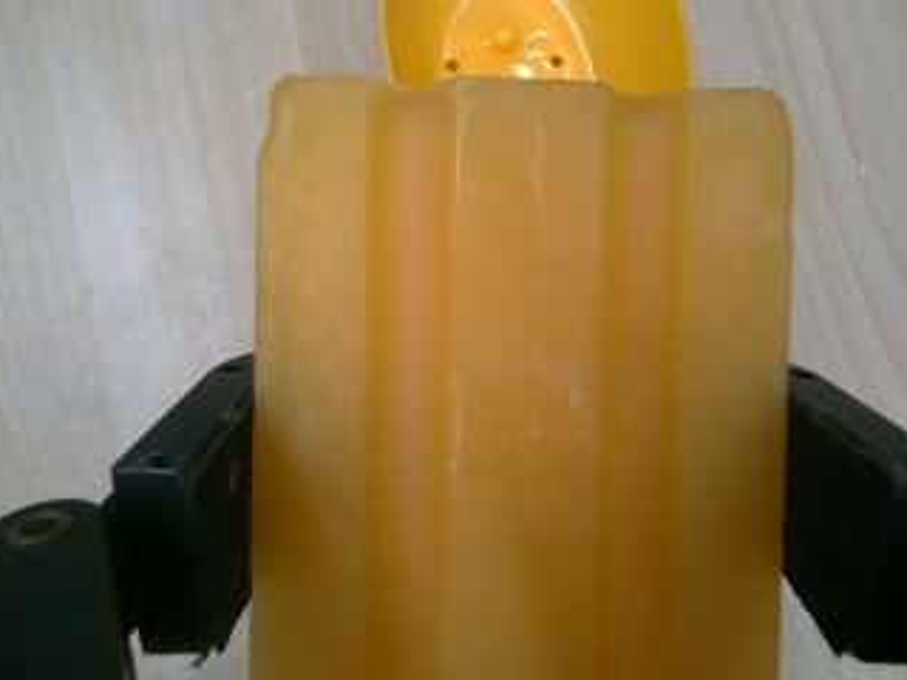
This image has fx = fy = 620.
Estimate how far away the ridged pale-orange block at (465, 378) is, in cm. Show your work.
Real size: about 6.7 cm
Edge pixels: (257, 376), (787, 383)
Size in the image = sqrt((787 - 257)^2 + (383 - 376)^2) = 530 px
Depth = focal length * real size / size in the image = 620 * 6.7 / 530 = 7.8 cm
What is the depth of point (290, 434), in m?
0.077
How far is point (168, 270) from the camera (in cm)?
19.6
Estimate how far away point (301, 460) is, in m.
0.077
